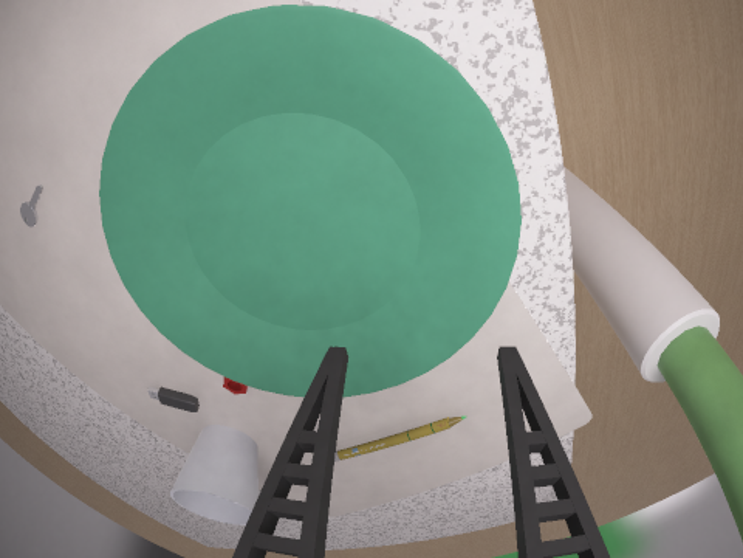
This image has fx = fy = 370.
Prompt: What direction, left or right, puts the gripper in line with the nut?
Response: left

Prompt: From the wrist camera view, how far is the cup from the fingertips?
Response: approx. 277 mm

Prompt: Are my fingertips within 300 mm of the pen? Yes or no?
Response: yes

